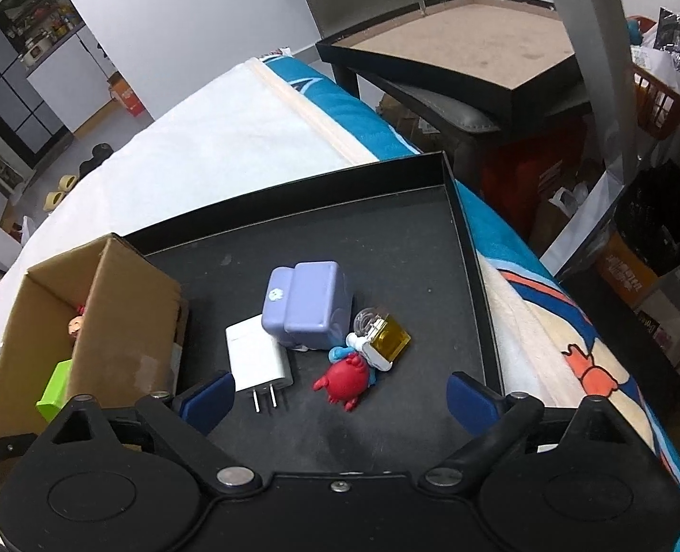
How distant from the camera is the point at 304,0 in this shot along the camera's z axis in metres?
1.081

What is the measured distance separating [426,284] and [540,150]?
0.359 meters

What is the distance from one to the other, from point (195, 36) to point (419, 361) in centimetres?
138.3

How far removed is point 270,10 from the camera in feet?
3.486

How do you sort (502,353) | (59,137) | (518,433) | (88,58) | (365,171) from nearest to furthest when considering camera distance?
1. (518,433)
2. (502,353)
3. (365,171)
4. (88,58)
5. (59,137)

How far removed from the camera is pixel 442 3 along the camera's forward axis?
477 mm

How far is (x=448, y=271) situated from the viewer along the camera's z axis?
209 mm

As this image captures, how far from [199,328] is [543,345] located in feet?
0.739

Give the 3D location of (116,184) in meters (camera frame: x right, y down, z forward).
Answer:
(-0.309, -0.129, 0.410)

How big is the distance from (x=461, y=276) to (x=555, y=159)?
1.296 ft

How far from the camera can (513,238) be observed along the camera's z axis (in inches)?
8.75

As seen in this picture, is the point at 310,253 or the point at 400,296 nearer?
the point at 400,296

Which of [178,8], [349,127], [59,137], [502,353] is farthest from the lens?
[59,137]

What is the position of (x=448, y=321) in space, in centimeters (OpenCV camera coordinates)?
(6.2, 2.6, 19.5)

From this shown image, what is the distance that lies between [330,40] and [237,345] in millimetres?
451

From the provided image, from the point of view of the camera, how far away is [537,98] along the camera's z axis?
26.5 cm

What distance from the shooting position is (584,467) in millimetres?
49

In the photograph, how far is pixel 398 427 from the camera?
0.572 feet

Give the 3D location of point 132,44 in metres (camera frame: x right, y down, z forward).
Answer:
(-0.746, -0.845, 0.914)

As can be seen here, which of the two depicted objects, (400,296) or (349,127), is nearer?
(400,296)

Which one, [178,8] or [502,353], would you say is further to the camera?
[178,8]

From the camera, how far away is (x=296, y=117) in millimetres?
338

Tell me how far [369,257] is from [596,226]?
1.247ft
